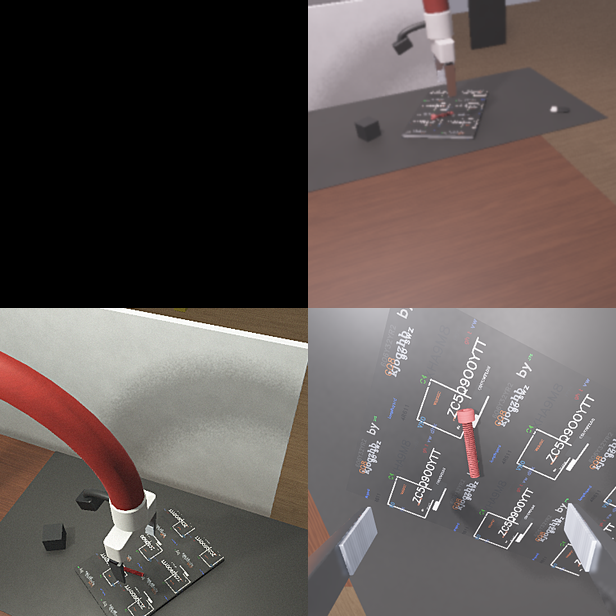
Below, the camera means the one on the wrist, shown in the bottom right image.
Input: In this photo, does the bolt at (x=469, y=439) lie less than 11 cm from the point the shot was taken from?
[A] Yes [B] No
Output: [B]
